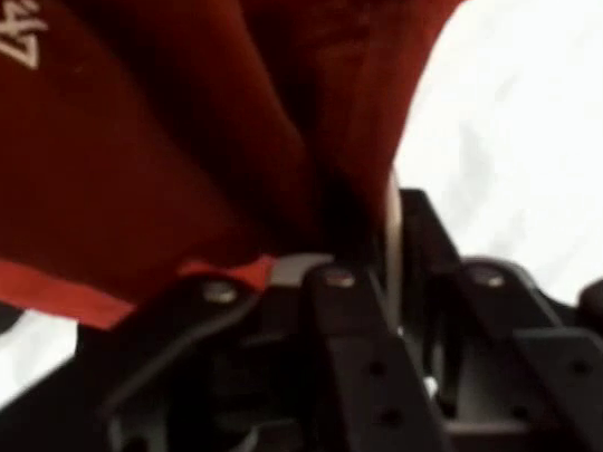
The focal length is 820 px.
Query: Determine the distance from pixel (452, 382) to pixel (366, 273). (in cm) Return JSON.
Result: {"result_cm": 2.3}
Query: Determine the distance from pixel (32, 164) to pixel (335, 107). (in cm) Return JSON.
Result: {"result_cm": 5.7}
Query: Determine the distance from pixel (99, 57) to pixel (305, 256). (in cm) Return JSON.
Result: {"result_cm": 5.2}
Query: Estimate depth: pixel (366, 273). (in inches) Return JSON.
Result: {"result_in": 5.2}
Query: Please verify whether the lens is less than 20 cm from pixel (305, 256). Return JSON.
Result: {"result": true}
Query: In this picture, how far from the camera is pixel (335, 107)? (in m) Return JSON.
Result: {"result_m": 0.155}
